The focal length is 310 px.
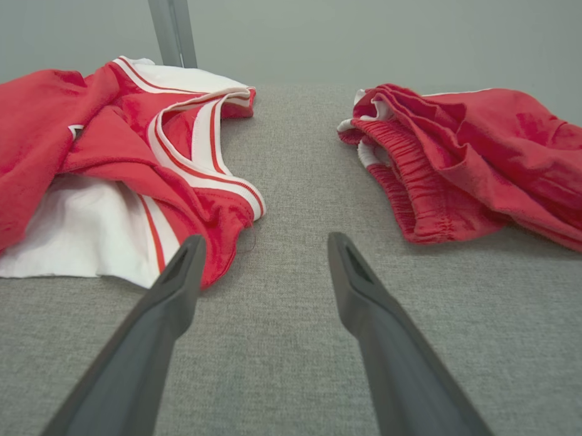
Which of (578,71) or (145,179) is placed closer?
(145,179)

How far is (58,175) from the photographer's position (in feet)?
0.60

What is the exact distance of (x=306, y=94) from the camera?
0.34 meters

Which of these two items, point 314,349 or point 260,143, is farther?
point 260,143

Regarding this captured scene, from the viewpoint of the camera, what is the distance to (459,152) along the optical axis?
0.478 ft

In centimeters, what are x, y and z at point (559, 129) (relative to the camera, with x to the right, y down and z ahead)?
(18.5, -6.1, 22.9)

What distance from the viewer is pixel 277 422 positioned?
0.396 ft

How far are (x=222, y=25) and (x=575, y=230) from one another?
650 mm

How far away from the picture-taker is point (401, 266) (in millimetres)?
174

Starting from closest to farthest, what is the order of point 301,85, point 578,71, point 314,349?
point 314,349
point 301,85
point 578,71

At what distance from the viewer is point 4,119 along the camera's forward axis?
173 mm

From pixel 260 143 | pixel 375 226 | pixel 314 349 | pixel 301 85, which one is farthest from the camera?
pixel 301 85

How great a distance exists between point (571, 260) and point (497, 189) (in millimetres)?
71

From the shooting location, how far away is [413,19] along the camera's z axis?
0.61 metres

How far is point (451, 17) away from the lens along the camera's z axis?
608mm

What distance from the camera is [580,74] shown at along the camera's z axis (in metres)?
0.69

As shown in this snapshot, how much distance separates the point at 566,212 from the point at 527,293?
0.05 metres

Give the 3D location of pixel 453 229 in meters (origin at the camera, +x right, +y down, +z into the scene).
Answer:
(0.082, 0.006, 0.166)

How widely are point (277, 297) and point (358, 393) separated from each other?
5.3 centimetres

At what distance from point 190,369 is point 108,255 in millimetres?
72

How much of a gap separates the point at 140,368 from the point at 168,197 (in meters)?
0.11

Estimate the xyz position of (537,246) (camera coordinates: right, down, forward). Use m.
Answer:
(0.142, 0.017, 0.192)
